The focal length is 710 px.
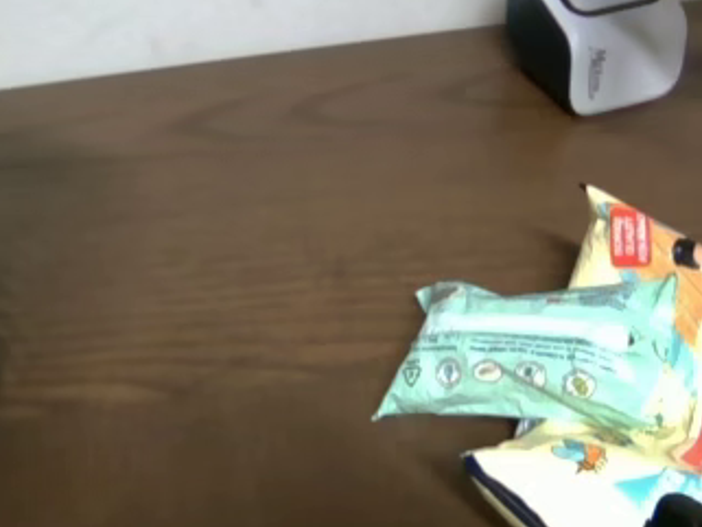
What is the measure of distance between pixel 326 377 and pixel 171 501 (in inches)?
3.71

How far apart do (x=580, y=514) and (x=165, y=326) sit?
9.00 inches

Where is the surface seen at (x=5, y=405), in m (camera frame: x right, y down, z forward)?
(-0.172, 0.071, 0.339)

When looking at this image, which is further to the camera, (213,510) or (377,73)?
(377,73)

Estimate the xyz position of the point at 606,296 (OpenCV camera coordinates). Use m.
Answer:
(0.106, 0.014, 0.304)

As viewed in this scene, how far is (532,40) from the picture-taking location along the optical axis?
522 millimetres

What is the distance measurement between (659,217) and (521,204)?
0.077 m

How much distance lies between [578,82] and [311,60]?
0.216 m

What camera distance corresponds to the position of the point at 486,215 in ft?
1.420

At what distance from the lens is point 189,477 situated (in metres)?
0.308

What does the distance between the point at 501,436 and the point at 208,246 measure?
0.666ft

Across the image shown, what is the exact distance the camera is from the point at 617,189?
0.447 m

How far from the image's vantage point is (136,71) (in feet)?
1.935

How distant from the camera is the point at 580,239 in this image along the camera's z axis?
1.360 ft

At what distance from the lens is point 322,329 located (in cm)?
37.1

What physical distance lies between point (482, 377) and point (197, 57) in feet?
1.348

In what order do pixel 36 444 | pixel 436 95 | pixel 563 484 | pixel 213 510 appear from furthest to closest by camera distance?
1. pixel 436 95
2. pixel 36 444
3. pixel 213 510
4. pixel 563 484

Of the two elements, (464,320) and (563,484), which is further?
(464,320)

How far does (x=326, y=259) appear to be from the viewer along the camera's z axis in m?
0.410

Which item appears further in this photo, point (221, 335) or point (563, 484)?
point (221, 335)

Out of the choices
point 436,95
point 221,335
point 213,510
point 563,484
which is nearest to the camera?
point 563,484

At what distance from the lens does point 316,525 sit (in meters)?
0.290

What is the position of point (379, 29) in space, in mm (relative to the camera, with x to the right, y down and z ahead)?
(23, -196, 605)
